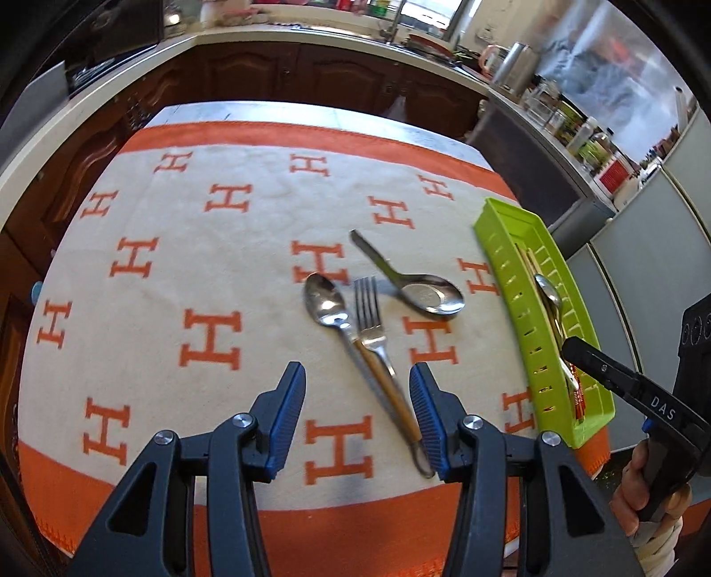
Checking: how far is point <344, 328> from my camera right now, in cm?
20.8 cm
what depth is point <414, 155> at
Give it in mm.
381 mm
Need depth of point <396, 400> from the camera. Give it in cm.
18.7 cm
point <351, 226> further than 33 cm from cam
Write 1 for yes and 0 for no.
0
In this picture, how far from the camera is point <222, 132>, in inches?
11.8 in
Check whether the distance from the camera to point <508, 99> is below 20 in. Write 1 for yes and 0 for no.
0
